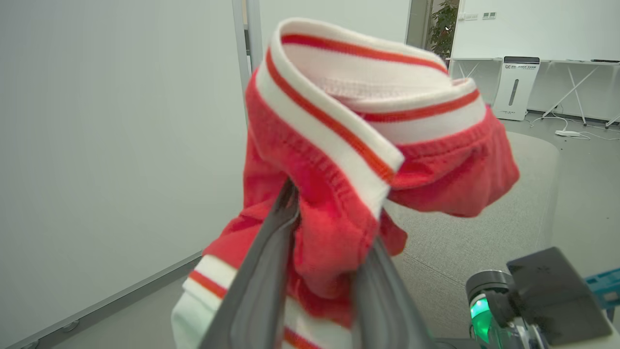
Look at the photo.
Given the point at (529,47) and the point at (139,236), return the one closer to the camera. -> Should be the point at (139,236).
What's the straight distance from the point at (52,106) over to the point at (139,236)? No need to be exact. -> 36 centimetres
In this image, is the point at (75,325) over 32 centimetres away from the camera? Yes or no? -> yes
